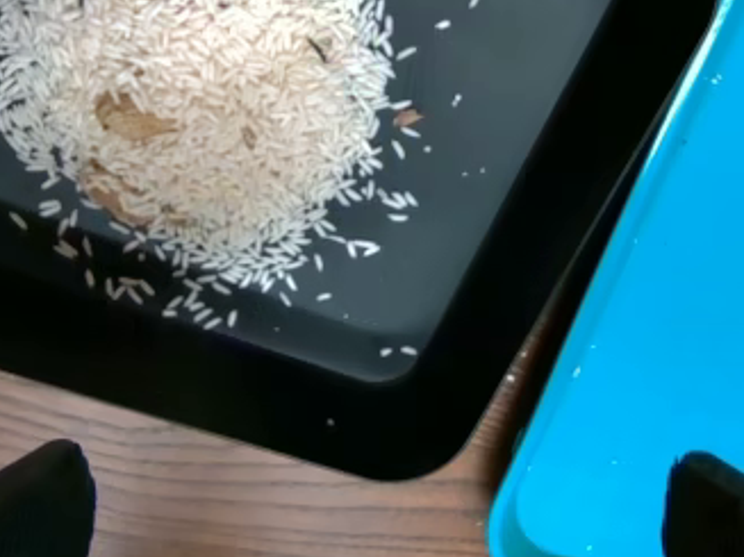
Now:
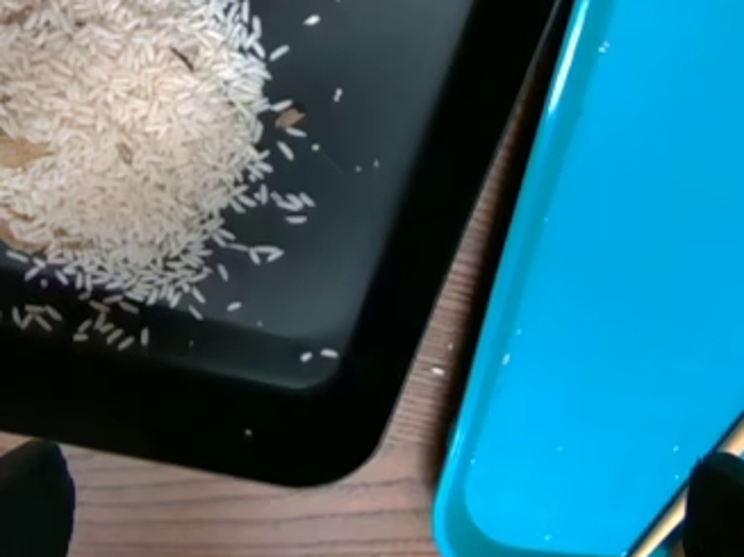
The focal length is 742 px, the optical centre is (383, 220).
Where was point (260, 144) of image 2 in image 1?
[374, 140]
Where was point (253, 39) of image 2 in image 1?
[383, 37]
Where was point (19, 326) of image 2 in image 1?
[110, 296]
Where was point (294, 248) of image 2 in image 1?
[391, 246]
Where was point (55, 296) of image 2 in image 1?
[150, 271]
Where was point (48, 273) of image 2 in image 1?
[147, 248]
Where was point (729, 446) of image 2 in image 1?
out of view
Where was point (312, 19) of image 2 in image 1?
[443, 23]
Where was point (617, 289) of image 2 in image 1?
[692, 314]
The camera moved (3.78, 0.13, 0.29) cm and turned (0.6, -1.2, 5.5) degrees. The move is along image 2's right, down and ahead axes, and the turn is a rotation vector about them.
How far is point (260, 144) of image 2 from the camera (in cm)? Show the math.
Same point in image 1: (374, 140)
Lens distortion: small
Corrected for the turn = (374, 140) rotated by (-0.6, 1.2, -5.5) degrees = (382, 148)
Parallax in x = 382 - 260 = 122 px
Pixels from centre = 382 - 383 = -1 px
Depth = (focal length · move right - pixels from centre · move ahead) / parallax = (742 · 3.78 - (-1) · 0.29) / 122 = (2804.76 - (-0.29)) / 122 = 2805.05 / 122 = 23.0 cm
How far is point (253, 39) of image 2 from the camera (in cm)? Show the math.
Same point in image 1: (383, 37)
Lens distortion: small
Corrected for the turn = (383, 37) rotated by (-0.6, 1.2, -5.5) degrees = (381, 45)
Parallax in x = 381 - 253 = 128 px
Pixels from centre = 381 - 383 = -2 px
Depth = (focal length · move right - pixels from centre · move ahead) / parallax = (742 · 3.78 - (-2) · 0.29) / 128 = (2804.76 - (-0.58)) / 128 = 2805.34 / 128 = 21.9 cm
